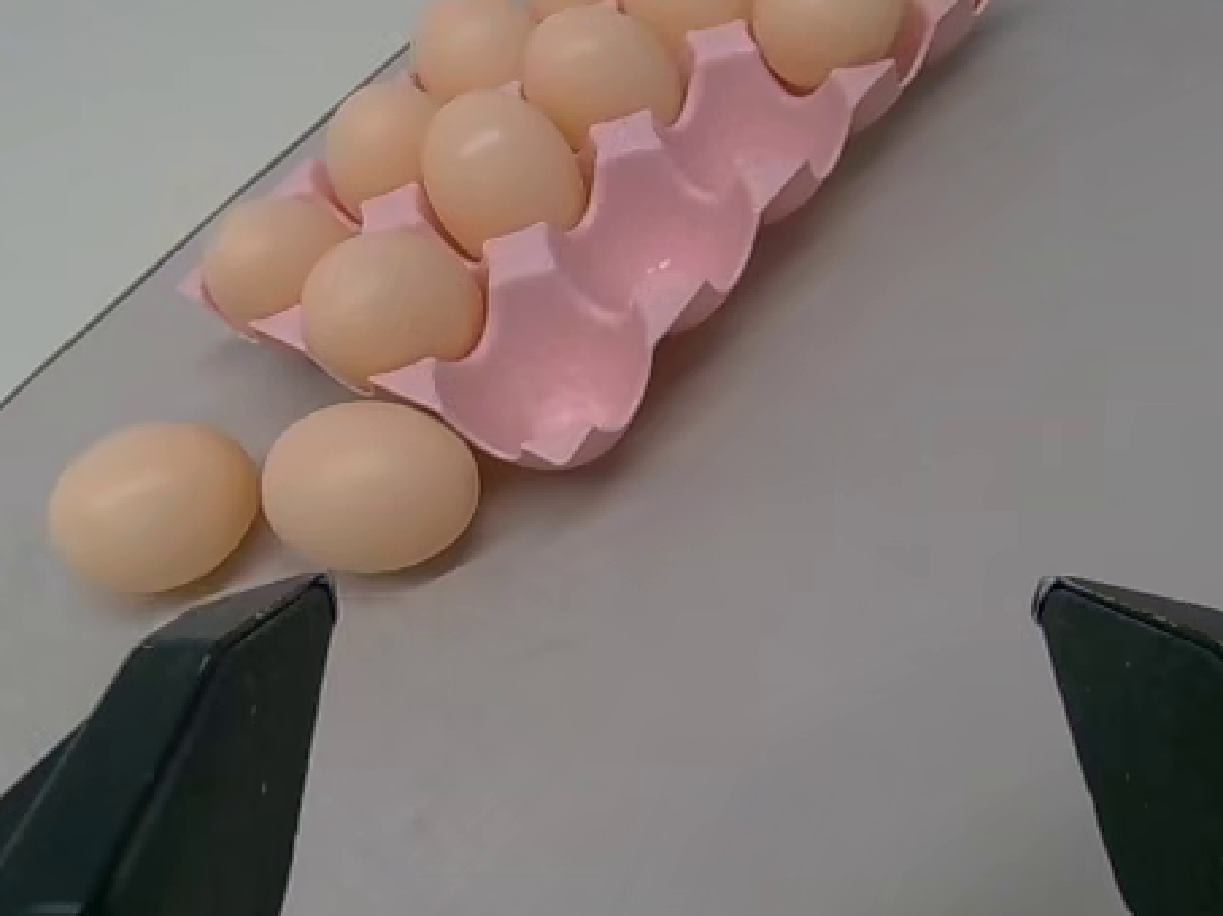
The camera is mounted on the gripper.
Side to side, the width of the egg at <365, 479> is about 5 centimeters.
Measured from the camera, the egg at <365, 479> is 23 centimeters away.
